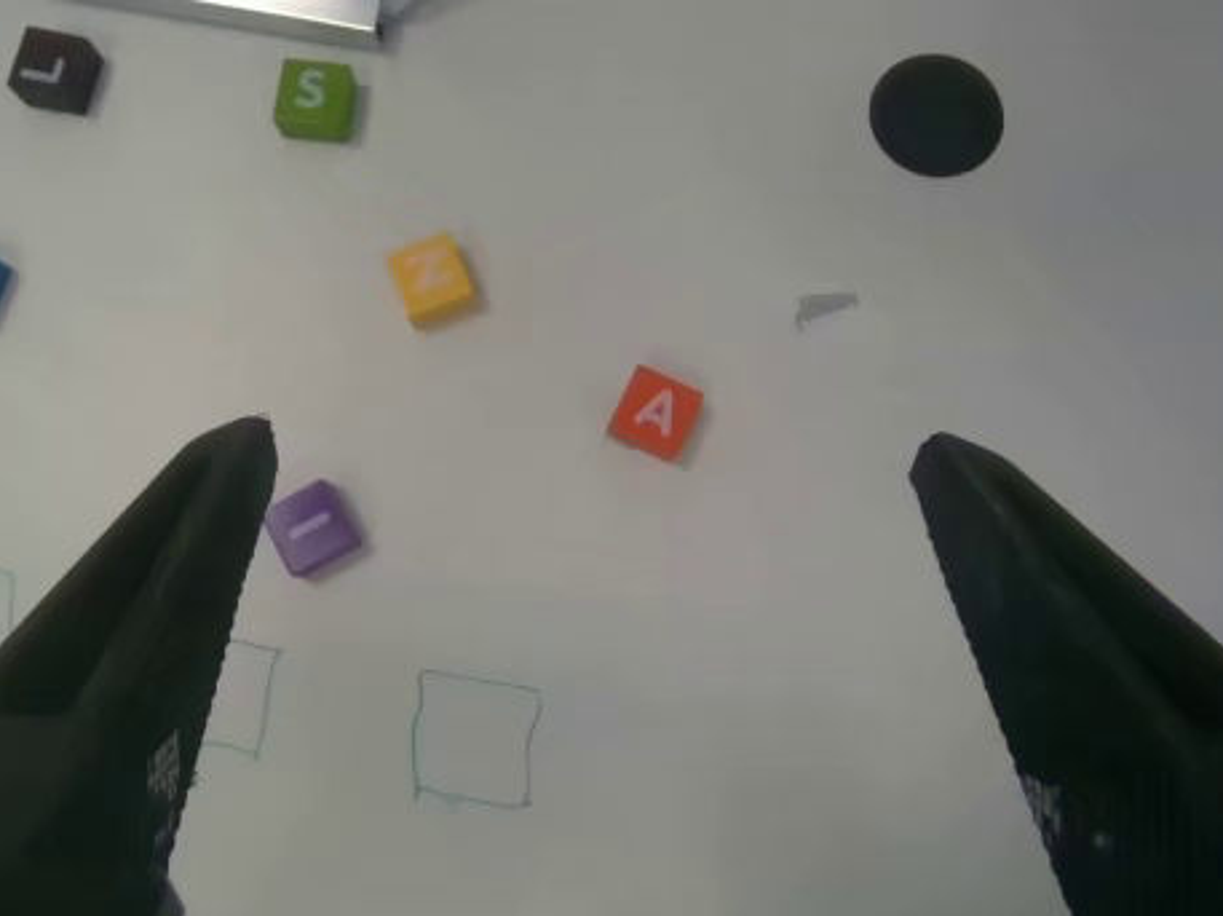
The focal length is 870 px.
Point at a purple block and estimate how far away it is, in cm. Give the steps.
Position in the image: (309, 523)
Endpoints: (294, 493), (328, 563)
Apparent size = sqrt((328 - 294)**2 + (563 - 493)**2) = 78 px
Actual size ~ 3.1 cm
Distance from the camera = focal length * actual size / apparent size = 870 * 3.1 / 78 = 34.6 cm
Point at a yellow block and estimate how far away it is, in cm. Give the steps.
Position in the image: (429, 269)
Endpoints: (417, 242), (446, 314)
Apparent size = sqrt((446 - 417)**2 + (314 - 242)**2) = 78 px
Actual size ~ 3.4 cm
Distance from the camera = focal length * actual size / apparent size = 870 * 3.4 / 78 = 37.9 cm
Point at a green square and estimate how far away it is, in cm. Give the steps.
Position in the image: (314, 92)
Endpoints: (275, 97), (355, 104)
Apparent size = sqrt((355 - 275)**2 + (104 - 97)**2) = 80 px
Actual size ~ 3.5 cm
Distance from the camera = focal length * actual size / apparent size = 870 * 3.5 / 80 = 38.1 cm
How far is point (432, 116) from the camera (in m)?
0.390
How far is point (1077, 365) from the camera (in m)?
0.370
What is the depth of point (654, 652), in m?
0.356
